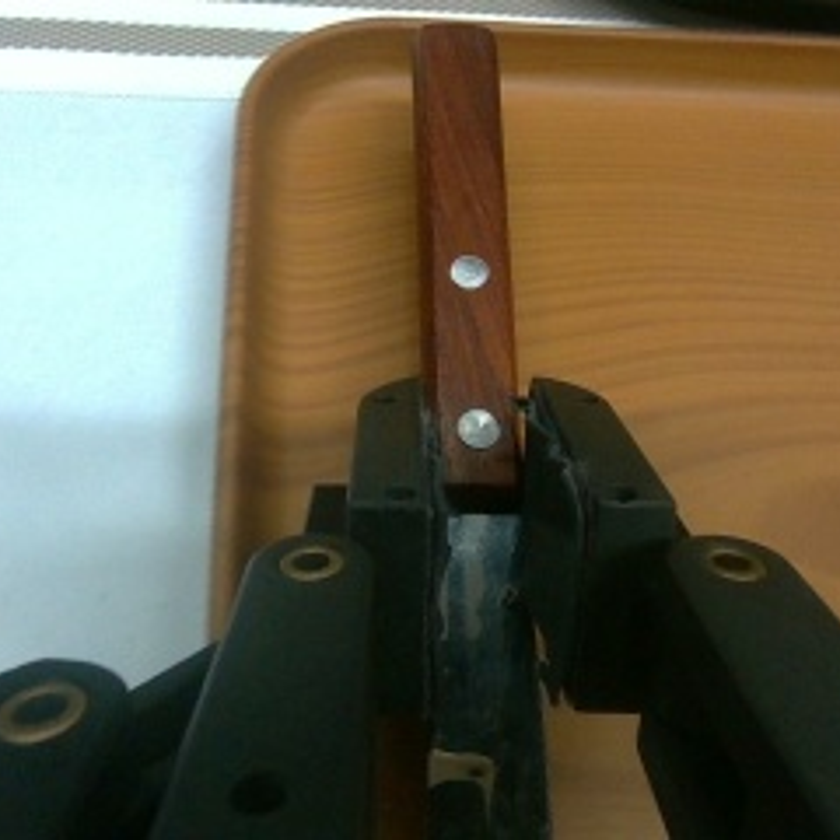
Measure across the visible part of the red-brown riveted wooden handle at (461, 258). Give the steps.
Actual size ≈ 1.2 cm
Endpoints: (420, 260), (507, 256)
Size in pixels = √((507 - 420)² + (260 - 256)²) = 87 px
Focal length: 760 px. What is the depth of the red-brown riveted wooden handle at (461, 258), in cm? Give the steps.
Distance from the camera = focal length × actual size / size in pixels = 760 × 1.2 / 87 = 10.5 cm
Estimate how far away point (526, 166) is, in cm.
16.4
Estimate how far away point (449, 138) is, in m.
0.121
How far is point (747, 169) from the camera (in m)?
0.171
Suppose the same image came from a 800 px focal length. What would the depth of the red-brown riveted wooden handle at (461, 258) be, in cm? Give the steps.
Distance from the camera = focal length × actual size / size in pixels = 800 × 1.2 / 87 = 11.0 cm
